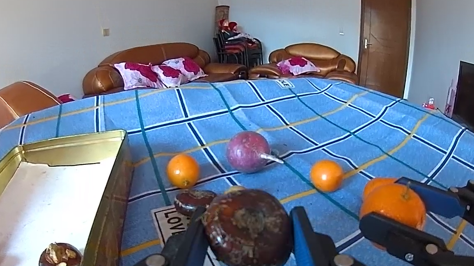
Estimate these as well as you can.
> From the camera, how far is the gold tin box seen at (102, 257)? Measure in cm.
13.8
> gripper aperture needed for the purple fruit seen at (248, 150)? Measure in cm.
5.1
